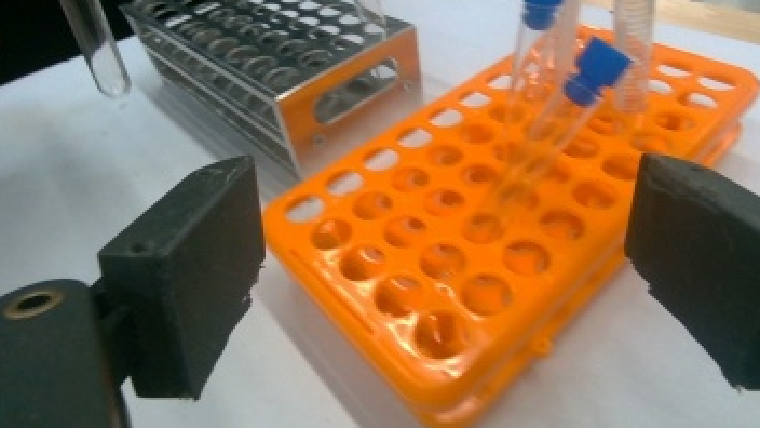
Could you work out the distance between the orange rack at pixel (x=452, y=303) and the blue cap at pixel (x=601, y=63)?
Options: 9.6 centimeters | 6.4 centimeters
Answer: 9.6 centimeters
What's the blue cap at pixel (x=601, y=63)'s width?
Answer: 1.3 centimeters
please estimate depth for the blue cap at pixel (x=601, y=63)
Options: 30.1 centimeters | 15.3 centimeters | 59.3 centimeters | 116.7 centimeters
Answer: 15.3 centimeters
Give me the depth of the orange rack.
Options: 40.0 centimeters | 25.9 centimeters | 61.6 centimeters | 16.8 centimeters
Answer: 16.8 centimeters
